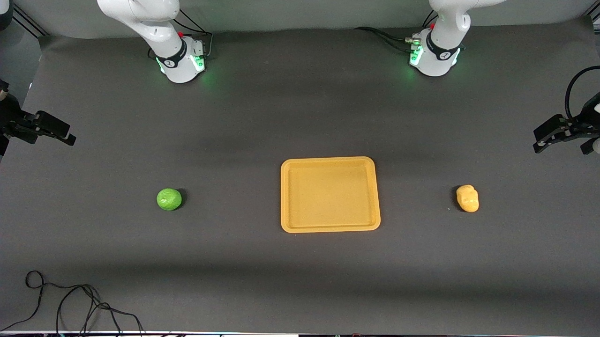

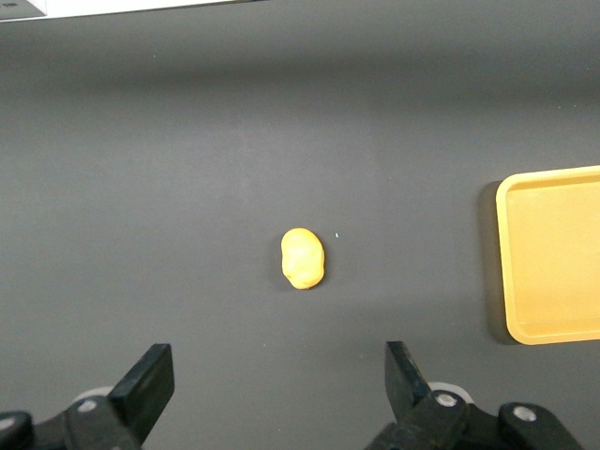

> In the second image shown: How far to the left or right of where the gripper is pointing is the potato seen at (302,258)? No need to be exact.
right 0.01 metres
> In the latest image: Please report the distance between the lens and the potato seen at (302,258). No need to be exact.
approx. 0.55 metres
